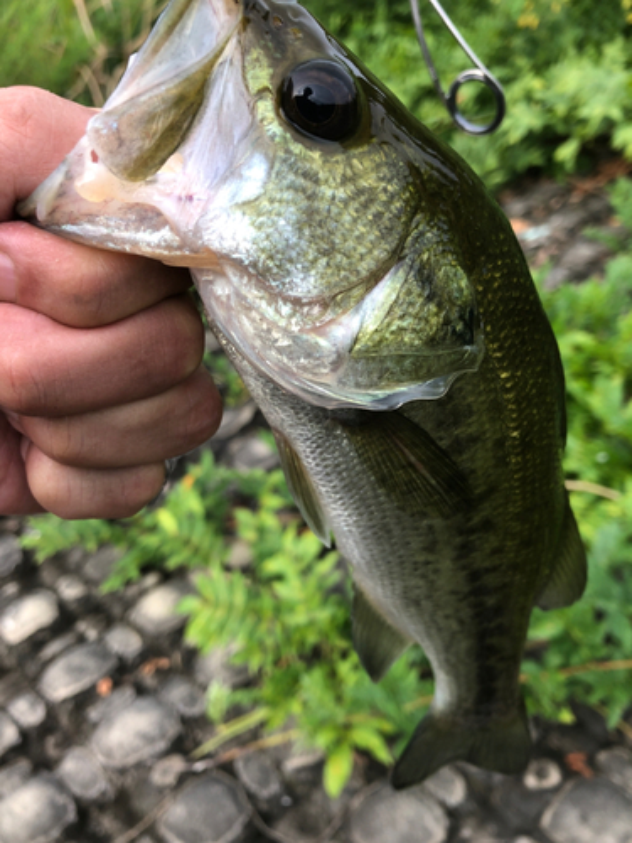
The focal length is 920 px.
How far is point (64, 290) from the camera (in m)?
0.386
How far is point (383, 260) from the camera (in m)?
0.387
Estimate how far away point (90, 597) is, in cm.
85.4
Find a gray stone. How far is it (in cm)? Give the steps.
Pixel: (135, 734)
Opposite edges: (96, 754), (174, 714)
Apparent span = sqrt((174 - 96)^2 + (754 - 714)^2) = 88 px
Real span ≈ 7.0 cm
Distance = focal length * real span / apparent span = 920 * 7.0 / 88 = 73.2 cm
